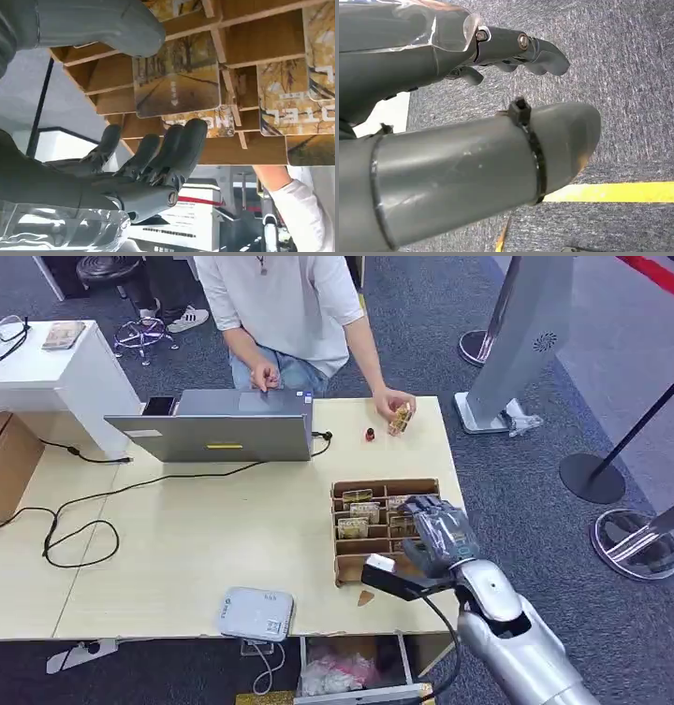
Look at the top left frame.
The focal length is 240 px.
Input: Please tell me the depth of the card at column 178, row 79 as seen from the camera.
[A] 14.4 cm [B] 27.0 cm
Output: [A]
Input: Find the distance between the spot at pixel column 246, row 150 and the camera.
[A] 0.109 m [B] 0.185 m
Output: [B]
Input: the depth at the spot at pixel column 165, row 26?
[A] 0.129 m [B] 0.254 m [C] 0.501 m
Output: [A]
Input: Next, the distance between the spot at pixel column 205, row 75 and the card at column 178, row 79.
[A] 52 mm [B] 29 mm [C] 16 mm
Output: [C]
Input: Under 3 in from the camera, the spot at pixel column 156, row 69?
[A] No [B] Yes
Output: [A]
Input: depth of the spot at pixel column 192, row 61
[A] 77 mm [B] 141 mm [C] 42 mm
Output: [B]
